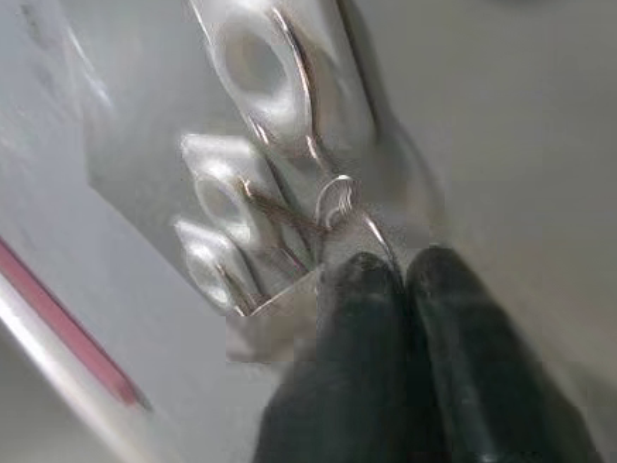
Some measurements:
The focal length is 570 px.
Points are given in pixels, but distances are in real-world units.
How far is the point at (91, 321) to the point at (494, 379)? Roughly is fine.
around 593 millimetres
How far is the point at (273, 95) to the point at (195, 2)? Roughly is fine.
around 27 millimetres
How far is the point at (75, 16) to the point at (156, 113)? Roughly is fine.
around 51 millimetres
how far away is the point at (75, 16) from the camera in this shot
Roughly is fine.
around 218 millimetres
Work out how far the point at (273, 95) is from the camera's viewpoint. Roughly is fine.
around 129 millimetres
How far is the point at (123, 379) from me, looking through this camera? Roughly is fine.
around 665 millimetres
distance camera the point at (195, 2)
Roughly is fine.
around 132 millimetres
